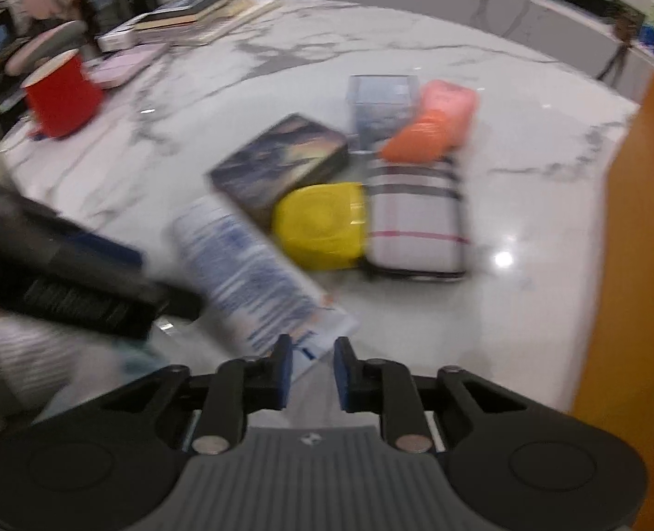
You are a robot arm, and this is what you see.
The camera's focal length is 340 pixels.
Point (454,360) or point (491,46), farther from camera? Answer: Point (491,46)
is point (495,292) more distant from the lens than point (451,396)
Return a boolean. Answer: True
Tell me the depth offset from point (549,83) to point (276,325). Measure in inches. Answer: -5.0 in
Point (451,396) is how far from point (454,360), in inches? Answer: 3.4 in
